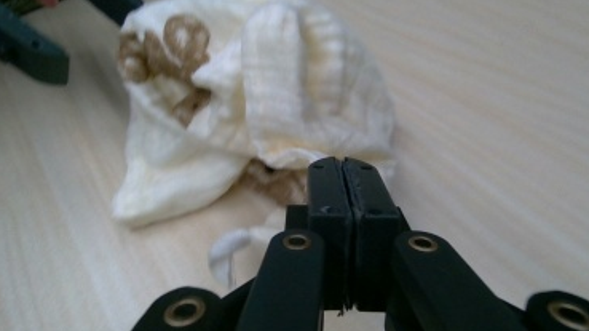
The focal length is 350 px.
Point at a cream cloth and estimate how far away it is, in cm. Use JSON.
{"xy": [294, 109], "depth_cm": 12.7}
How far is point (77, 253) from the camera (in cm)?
16.8
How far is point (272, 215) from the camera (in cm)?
16.7
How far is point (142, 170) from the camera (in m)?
0.175
